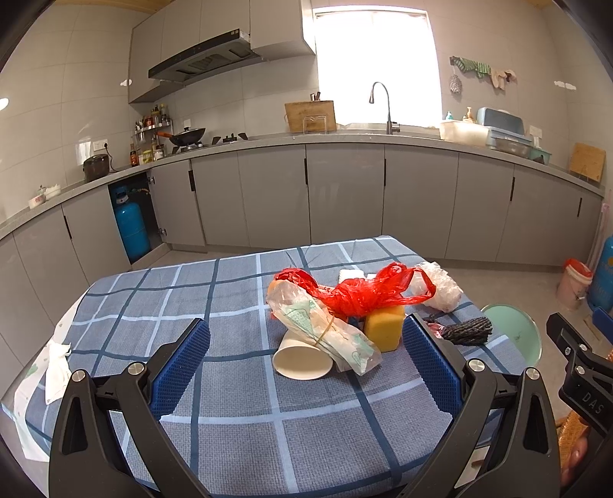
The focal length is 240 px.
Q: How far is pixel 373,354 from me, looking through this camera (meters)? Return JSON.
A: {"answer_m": 0.250}
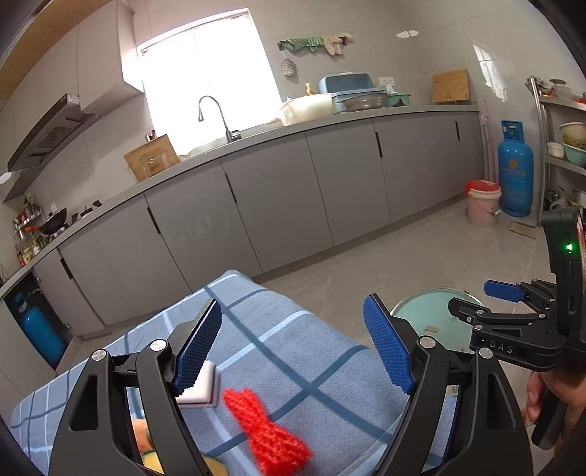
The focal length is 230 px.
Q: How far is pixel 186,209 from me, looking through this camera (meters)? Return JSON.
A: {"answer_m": 1.024}
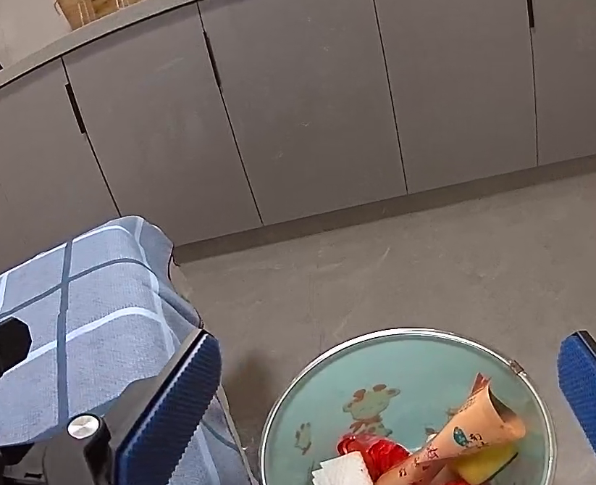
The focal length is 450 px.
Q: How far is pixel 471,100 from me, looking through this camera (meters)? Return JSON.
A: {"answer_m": 1.082}
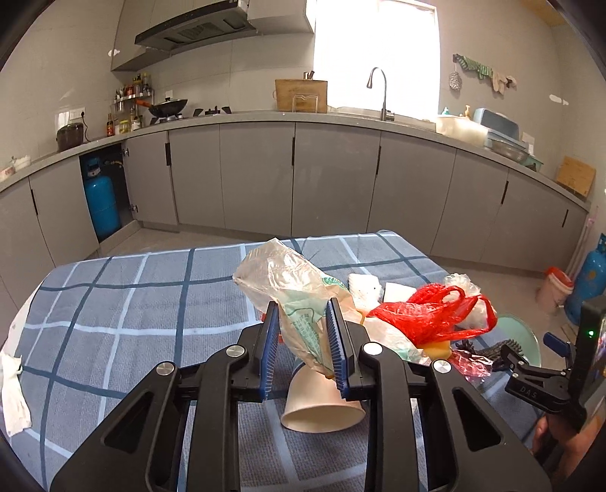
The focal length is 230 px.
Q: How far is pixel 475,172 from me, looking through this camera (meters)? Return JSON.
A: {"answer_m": 0.967}
